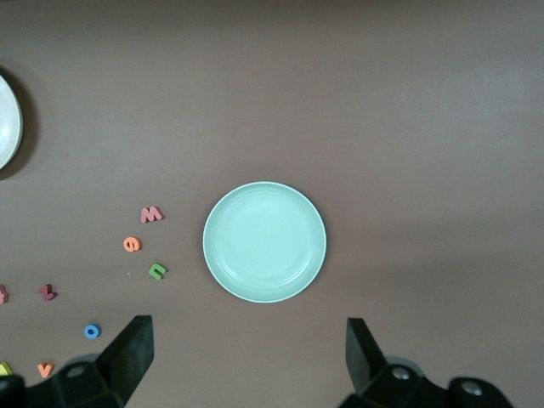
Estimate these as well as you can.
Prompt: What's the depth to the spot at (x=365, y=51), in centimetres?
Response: about 52 cm

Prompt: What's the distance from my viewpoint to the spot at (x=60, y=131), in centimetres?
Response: about 54 cm

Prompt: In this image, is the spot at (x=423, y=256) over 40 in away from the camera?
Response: nope

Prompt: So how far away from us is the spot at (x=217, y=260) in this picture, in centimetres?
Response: about 55 cm

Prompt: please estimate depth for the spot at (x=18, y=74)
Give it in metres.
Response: about 0.53 m

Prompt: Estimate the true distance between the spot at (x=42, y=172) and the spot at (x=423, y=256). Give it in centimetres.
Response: about 66 cm

